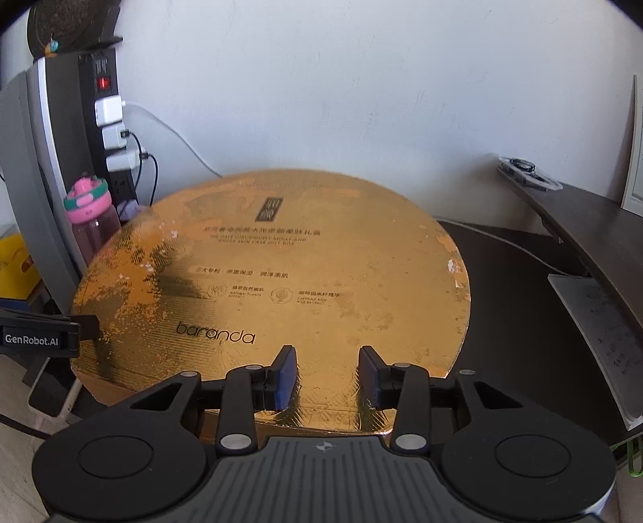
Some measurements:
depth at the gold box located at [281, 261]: 204 millimeters.
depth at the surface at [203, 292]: 184 millimeters.
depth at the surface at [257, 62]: 385 millimeters.
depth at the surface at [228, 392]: 78 millimeters.
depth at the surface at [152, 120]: 445 millimeters.
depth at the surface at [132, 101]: 416 millimeters.
